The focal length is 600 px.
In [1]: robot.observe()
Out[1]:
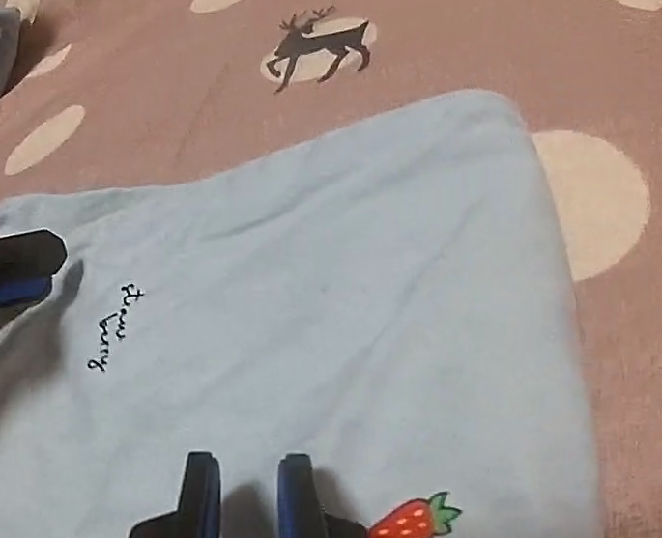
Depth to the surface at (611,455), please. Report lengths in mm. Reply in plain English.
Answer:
126 millimeters from the camera.
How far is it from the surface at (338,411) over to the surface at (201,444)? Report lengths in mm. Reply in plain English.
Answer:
It's about 40 millimeters.
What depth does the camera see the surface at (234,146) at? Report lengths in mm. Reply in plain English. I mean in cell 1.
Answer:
The surface at (234,146) sits about 274 millimeters away.
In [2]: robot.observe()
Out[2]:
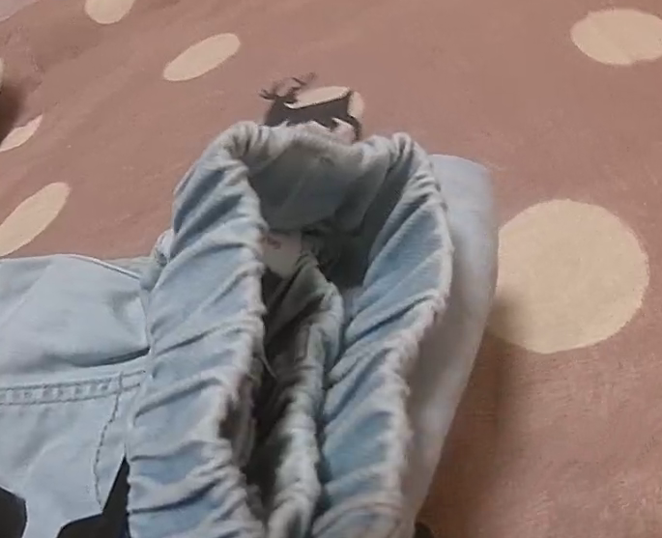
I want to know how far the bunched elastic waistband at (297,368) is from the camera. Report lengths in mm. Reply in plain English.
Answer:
Somewhere near 106 millimeters.
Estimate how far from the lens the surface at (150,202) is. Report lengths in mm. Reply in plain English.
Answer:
Looks like 324 millimeters.
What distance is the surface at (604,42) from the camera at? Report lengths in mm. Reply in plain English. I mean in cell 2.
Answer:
About 299 millimeters from the camera.
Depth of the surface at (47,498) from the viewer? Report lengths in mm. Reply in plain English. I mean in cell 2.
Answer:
Somewhere near 147 millimeters.
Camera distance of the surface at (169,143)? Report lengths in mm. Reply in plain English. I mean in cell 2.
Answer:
That's 369 millimeters.
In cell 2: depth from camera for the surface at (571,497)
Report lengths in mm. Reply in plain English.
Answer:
It's 143 millimeters away.
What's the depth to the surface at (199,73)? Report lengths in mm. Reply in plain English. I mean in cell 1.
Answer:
Close to 349 millimeters.
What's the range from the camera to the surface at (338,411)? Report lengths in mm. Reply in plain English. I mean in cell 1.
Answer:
About 143 millimeters.
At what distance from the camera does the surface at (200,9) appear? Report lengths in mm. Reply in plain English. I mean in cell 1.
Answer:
It's 438 millimeters away.
